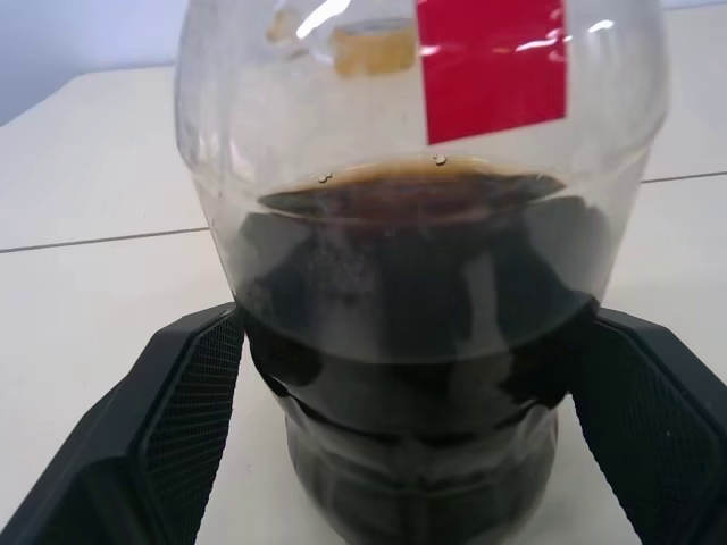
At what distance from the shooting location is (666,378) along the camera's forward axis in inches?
2.55

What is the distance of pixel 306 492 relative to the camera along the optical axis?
10.0cm

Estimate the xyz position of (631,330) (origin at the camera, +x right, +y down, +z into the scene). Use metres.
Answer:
(0.044, 0.009, 0.073)

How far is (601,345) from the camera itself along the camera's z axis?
0.079 m

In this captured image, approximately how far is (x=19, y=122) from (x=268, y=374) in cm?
47.8

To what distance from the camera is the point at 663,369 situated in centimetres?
6.6

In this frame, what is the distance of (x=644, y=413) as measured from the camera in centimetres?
6.8

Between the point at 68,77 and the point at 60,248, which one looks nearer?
the point at 60,248

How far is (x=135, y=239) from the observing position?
0.230 m

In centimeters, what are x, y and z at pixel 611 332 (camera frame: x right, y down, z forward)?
(4.3, 0.9, 7.6)

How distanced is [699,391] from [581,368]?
23 mm

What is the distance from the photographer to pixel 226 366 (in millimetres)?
84

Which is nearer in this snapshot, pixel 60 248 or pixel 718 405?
pixel 718 405

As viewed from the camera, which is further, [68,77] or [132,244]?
[68,77]

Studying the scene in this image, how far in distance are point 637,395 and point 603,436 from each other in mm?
11

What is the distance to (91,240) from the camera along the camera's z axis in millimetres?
236

